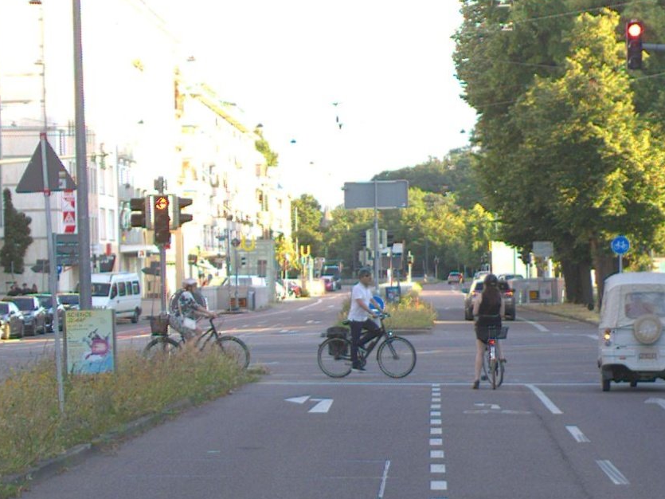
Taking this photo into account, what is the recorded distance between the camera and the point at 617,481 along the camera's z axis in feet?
70.2

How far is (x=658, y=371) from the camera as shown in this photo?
4044 centimetres

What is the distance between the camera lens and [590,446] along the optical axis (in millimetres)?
25979

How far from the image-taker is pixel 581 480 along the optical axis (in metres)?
21.5

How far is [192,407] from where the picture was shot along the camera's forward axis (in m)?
31.2

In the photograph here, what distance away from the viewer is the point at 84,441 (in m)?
23.7

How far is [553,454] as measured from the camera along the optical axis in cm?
2468

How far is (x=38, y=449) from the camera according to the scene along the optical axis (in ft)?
69.2
